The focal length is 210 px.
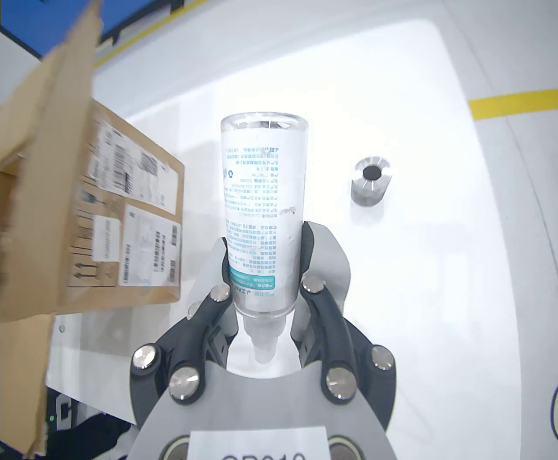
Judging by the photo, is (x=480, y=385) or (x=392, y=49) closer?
(x=480, y=385)

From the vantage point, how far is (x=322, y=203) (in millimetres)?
279

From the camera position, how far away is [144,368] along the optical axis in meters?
0.064

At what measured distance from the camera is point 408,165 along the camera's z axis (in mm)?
251

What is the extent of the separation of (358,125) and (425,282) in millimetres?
214

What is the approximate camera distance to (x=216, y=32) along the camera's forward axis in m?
1.400

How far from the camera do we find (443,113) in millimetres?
247

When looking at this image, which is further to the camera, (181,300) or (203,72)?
(203,72)

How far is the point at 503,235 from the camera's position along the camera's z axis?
0.674ft

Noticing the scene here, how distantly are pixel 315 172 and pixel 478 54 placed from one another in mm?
1233

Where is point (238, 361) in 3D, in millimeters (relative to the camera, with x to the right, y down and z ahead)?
(-48, 176, 275)

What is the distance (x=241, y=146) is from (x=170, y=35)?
2.298 meters

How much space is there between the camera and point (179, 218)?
0.348 m

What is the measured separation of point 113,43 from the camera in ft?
6.029

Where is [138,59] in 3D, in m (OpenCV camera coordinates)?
(-1.141, -1.421, 1.646)

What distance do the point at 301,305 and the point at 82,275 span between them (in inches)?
9.61

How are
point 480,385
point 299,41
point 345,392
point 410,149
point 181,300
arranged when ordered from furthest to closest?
point 299,41 > point 181,300 > point 410,149 > point 480,385 > point 345,392

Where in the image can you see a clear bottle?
(262, 204)
